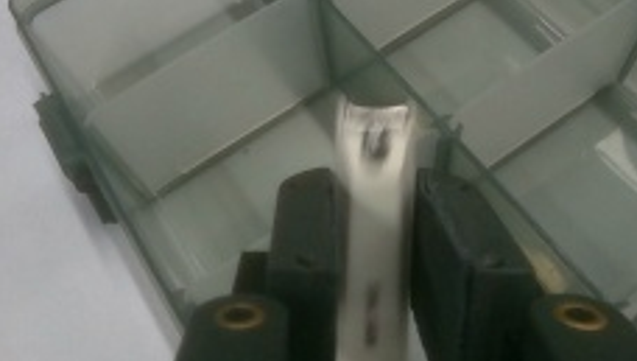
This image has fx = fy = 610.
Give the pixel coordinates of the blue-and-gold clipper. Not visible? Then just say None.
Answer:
None
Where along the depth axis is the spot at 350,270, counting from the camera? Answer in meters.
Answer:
It's about 0.087 m away.
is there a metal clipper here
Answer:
yep
